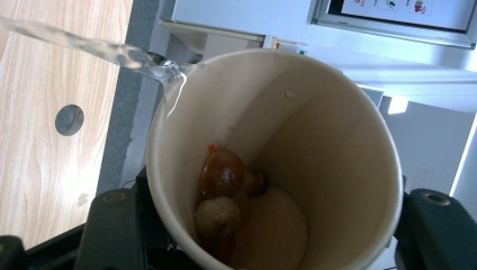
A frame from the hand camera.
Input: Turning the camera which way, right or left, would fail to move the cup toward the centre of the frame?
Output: left
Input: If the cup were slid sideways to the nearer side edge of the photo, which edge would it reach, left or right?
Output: right
